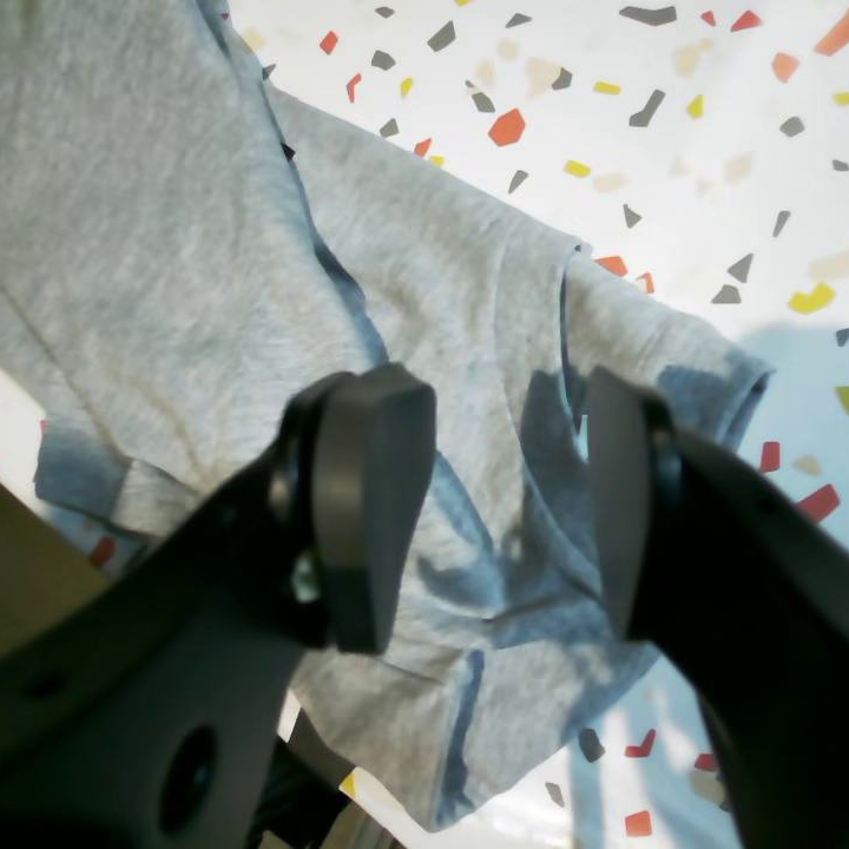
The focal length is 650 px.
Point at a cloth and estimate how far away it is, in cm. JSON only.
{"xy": [181, 269], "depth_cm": 24.3}
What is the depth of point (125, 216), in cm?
25.2
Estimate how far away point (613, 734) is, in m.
0.201
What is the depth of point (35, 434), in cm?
25.1
